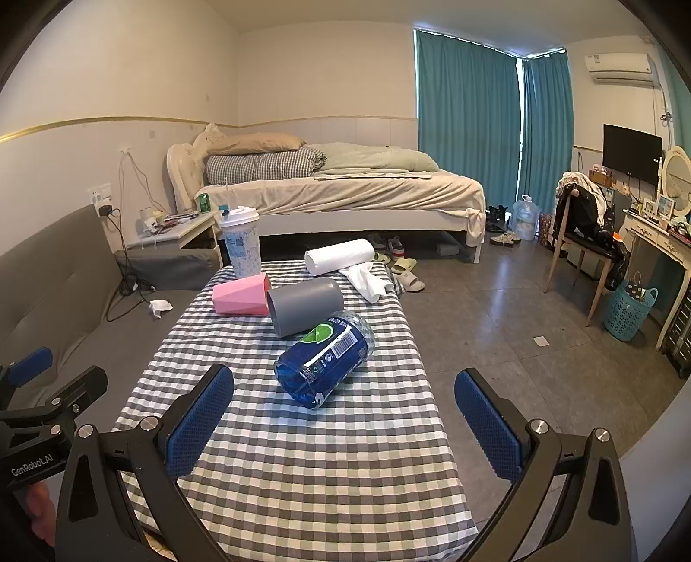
I want to know how far the spot at pixel column 186, row 268 is from the camera.
Answer: 0.92 m.
As seen in the photo, which lies farther from the camera: the blue bottle at column 324, row 357 or the spot at pixel column 439, row 133?
Answer: The spot at pixel column 439, row 133.
How far back from the lens is the spot at pixel column 457, row 198?
Answer: 1.56 m.
